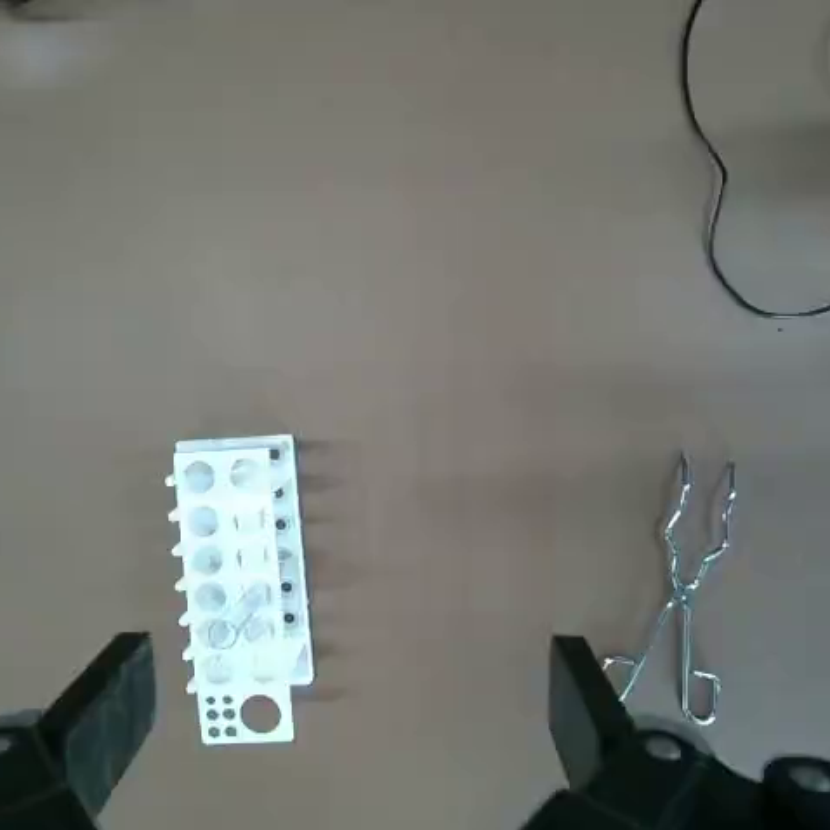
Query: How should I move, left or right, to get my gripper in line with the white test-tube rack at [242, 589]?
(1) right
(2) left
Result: 2
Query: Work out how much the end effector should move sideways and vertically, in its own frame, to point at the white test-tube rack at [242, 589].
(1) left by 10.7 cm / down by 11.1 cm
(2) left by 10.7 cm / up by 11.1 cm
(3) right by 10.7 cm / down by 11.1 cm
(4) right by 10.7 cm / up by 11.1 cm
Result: 1
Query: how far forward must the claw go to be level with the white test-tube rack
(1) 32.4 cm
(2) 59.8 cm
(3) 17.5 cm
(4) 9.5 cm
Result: 1
